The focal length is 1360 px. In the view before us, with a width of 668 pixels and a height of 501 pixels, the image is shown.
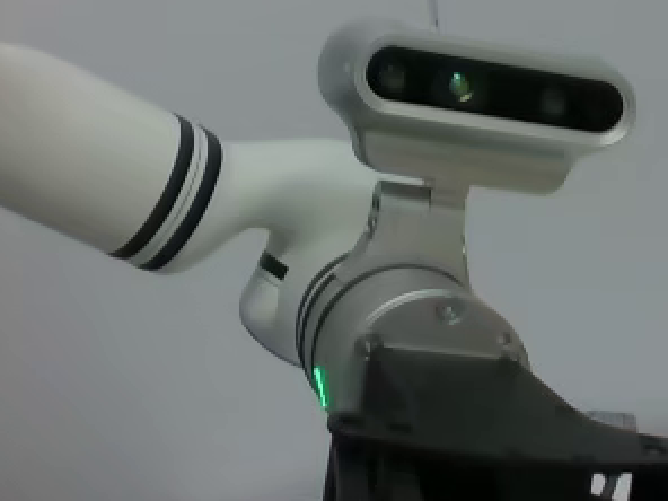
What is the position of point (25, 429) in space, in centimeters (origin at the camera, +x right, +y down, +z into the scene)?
(-18.5, 10.8, 86.3)

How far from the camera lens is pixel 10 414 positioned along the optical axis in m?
0.862

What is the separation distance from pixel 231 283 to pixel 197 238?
1.109ft

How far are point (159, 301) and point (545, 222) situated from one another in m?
0.243

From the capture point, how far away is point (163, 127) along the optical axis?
0.506 m

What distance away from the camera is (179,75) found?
2.727 feet

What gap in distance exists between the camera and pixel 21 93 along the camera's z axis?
47.6 centimetres

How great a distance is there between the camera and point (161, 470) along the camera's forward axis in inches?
34.12

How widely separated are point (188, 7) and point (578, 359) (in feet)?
1.077

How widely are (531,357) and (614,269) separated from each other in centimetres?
7.8

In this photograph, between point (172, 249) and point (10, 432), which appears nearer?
point (172, 249)

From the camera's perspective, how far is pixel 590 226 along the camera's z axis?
0.853m

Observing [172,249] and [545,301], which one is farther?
[545,301]

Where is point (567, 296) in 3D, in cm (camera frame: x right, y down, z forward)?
(14.8, 3.0, 86.1)

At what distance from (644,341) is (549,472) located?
55.4 centimetres

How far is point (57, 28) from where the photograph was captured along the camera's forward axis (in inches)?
32.48

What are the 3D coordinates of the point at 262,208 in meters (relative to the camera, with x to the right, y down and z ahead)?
(-0.027, -0.016, 0.517)

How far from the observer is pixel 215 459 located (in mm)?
865

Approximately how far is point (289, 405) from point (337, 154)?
0.352 meters

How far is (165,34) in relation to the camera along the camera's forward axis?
0.826 m
